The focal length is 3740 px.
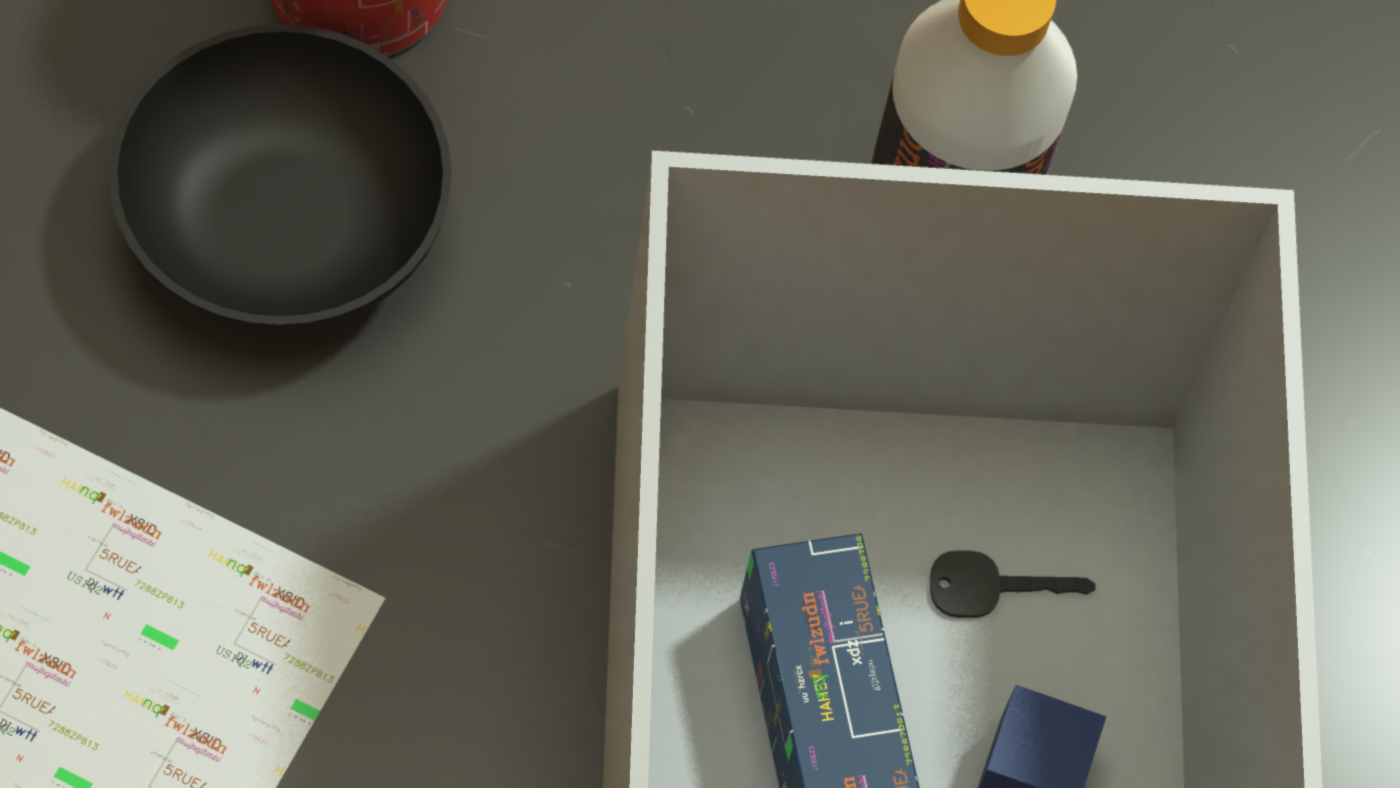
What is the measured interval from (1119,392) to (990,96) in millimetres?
127

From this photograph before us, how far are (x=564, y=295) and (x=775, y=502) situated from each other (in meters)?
0.107

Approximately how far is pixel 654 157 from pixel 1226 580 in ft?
0.765

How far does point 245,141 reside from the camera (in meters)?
1.327

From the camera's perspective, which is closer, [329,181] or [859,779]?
[859,779]

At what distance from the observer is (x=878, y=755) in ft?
3.942

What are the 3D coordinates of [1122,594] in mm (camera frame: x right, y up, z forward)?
(145, -69, 1281)

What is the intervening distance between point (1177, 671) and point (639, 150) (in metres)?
0.269

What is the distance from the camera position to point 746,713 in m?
1.252

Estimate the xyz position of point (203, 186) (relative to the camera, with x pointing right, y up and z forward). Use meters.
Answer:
(-0.175, 0.073, 1.319)

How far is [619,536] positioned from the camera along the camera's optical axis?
1.224 meters

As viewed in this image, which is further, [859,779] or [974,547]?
[974,547]

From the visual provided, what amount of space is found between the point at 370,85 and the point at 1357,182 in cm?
36.0

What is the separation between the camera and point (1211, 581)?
1228 mm

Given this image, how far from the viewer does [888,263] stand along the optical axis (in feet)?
3.945

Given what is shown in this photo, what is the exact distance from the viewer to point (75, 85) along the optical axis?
4.384ft

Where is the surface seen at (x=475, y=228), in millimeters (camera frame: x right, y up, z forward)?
(-80, 59, 1325)

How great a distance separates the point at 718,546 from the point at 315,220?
18.6 cm

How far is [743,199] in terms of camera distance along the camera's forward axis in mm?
1166

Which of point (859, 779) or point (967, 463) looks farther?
point (967, 463)

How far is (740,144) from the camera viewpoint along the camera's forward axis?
4.422ft
